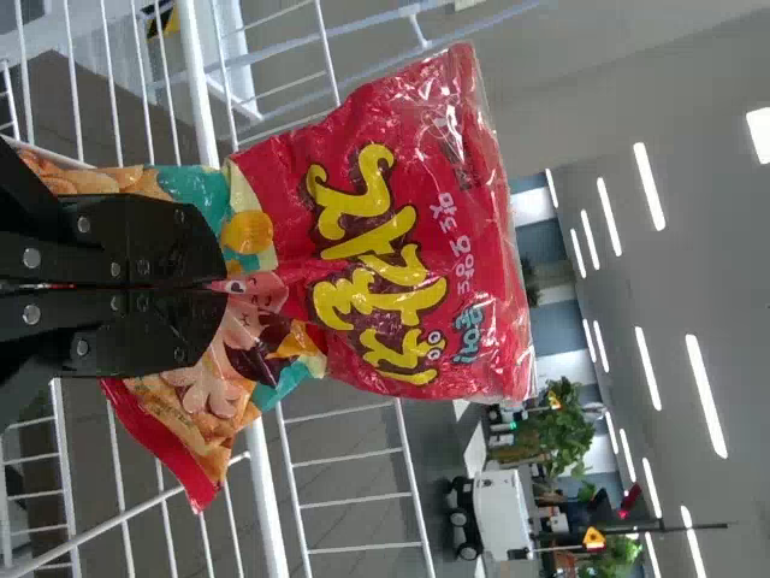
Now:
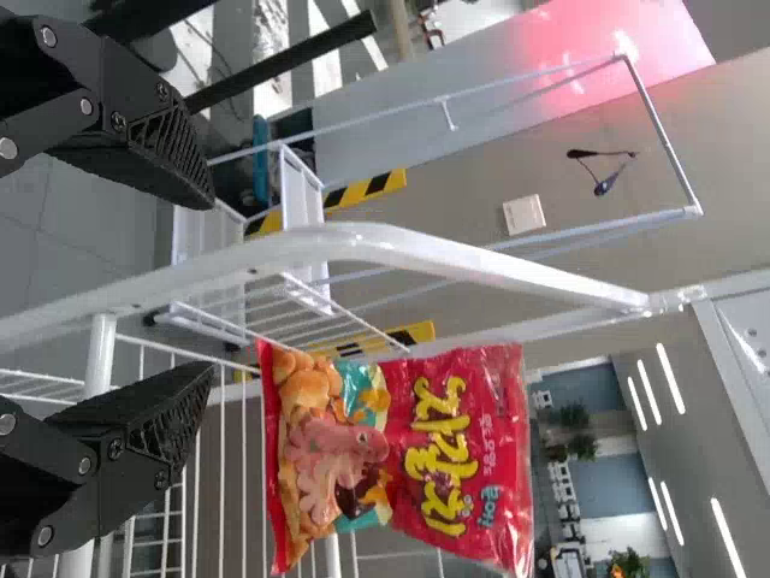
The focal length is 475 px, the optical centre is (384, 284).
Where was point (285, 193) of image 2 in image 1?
out of view
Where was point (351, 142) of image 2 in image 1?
out of view
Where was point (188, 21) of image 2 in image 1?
out of view
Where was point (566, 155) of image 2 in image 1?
out of view
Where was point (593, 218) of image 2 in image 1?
out of view
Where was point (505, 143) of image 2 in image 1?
out of view
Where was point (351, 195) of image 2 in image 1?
out of view
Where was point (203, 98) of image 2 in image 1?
out of view
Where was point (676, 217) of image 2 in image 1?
out of view
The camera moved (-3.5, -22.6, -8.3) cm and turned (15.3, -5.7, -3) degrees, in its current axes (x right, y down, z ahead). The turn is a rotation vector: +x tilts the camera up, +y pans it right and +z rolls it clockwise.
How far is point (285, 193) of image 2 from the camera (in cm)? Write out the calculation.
Same point in image 1: out of view, so can't triangulate
Estimated depth ≈ 153.3 cm
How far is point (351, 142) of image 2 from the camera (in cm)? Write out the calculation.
Same point in image 1: out of view, so can't triangulate
Estimated depth ≈ 196.7 cm
